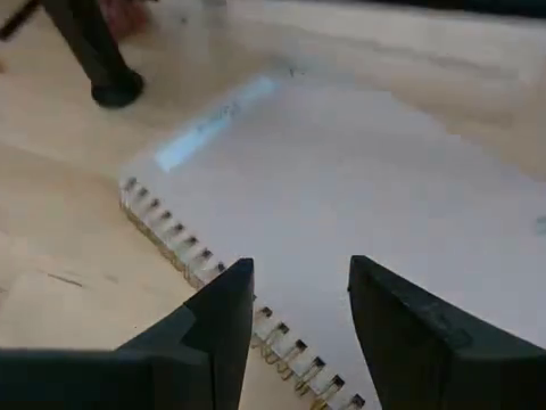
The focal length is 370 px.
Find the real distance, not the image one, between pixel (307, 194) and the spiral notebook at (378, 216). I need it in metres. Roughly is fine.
0.03m
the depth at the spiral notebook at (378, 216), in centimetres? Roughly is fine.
16cm
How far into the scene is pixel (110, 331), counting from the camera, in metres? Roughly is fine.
0.15m
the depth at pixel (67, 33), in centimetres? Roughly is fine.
17cm
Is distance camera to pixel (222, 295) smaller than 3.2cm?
nope
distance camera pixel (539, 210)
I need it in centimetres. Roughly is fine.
16cm
